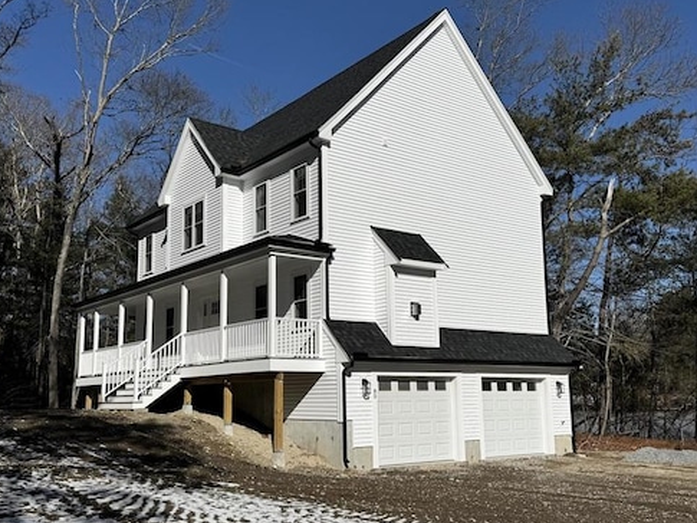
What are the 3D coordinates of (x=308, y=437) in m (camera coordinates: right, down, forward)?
(-0.97, 4.23, 16.13)

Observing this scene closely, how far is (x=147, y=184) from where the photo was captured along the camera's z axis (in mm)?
40585

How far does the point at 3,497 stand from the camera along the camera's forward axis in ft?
29.5

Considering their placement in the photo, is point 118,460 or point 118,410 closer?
point 118,460

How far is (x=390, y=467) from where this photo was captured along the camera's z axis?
15775 mm

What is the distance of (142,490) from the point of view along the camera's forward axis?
10.1 metres

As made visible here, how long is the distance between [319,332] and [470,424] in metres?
4.86

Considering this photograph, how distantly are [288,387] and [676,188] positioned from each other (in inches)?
752

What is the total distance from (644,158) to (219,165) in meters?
18.0

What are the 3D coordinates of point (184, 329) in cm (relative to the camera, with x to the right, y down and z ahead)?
(-450, 187, 1849)

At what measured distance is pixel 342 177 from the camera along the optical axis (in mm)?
17652

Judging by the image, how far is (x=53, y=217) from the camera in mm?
34438

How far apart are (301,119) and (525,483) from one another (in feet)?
39.3

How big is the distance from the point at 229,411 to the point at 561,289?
18.2 m

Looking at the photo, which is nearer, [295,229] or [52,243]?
[295,229]

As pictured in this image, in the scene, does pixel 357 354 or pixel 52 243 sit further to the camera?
pixel 52 243

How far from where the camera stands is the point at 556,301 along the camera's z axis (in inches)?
1190

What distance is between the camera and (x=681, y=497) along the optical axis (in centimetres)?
1175

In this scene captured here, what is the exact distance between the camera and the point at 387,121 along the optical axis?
18976 millimetres

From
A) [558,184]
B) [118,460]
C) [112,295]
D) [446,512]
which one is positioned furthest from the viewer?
[558,184]

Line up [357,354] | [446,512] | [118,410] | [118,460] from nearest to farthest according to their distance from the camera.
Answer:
[446,512] → [118,460] → [357,354] → [118,410]

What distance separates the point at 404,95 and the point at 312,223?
503 cm

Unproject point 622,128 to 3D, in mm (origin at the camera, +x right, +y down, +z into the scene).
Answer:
(11141, -5383, 28123)
